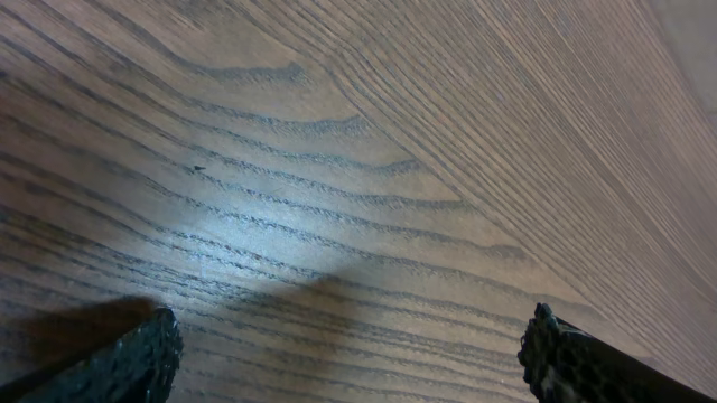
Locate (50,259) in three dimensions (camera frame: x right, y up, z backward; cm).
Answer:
(-7.7, -1.4, -9.0)

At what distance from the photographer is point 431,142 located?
159mm

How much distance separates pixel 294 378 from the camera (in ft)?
0.399

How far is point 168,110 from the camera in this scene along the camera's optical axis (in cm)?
10.6

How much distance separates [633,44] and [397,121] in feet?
0.804

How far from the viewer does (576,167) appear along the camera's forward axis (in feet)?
0.726

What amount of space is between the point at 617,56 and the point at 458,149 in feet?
0.604

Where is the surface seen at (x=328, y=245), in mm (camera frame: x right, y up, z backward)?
(-11, -15, -131)

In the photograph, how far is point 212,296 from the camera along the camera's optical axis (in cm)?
11.0

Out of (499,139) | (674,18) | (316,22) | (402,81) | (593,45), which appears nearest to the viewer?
(316,22)

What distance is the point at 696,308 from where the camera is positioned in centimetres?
31.6

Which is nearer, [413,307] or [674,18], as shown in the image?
[413,307]

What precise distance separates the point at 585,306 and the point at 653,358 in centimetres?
10.6

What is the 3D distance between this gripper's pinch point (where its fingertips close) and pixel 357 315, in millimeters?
41

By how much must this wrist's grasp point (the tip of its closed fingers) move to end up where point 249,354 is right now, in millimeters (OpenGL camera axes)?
(-34, -14, -19)

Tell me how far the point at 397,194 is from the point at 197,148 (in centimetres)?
7.6

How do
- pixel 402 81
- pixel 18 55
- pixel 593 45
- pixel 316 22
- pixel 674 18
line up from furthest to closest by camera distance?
pixel 674 18
pixel 593 45
pixel 402 81
pixel 316 22
pixel 18 55

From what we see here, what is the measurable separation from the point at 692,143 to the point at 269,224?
400mm

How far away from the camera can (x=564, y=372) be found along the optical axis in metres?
0.082

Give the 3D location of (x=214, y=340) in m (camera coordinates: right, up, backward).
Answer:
(-0.044, -0.041, -0.109)

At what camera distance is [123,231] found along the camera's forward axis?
0.323 ft

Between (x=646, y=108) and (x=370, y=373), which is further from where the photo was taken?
(x=646, y=108)

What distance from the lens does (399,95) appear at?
0.151m

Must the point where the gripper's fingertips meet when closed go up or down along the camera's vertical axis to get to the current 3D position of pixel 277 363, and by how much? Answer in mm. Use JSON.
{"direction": "down", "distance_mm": 19}

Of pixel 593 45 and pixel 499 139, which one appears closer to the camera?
pixel 499 139

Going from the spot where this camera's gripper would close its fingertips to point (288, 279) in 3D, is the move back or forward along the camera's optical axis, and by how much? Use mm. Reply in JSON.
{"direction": "forward", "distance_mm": 27}

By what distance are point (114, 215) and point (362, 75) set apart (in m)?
0.097
